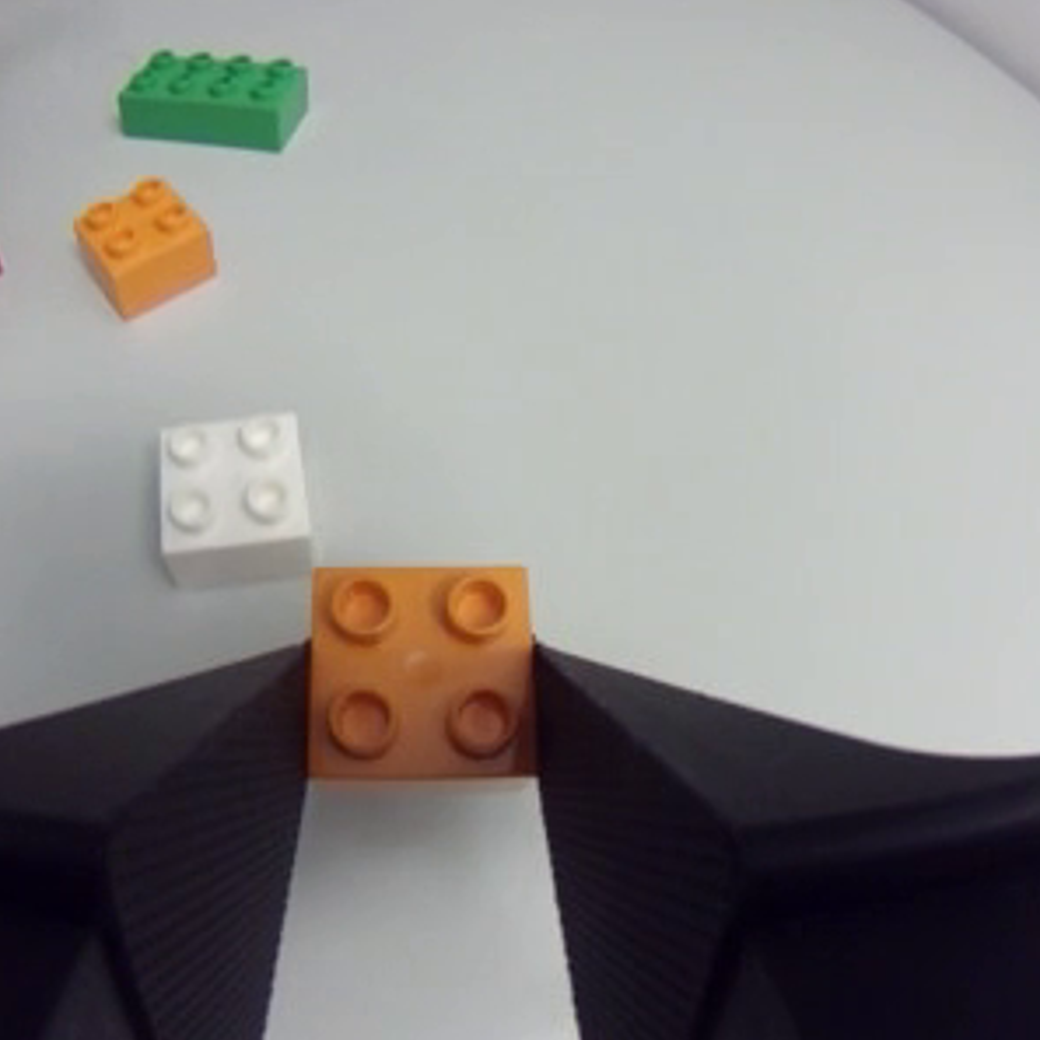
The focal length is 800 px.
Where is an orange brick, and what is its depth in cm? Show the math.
Position in the image: (421, 639)
Edges: (421, 569), (421, 775)
Apparent span = 775 − 569 = 206 px
Physical span ≈ 3.1 cm
Distance = focal length × physical span ÷ apparent span = 800 × 3.1 ÷ 206 = 12.0 cm
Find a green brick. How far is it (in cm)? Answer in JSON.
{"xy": [197, 96], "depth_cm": 25.1}
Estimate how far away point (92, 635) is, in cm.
16.4
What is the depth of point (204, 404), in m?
0.201
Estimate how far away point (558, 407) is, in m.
0.209
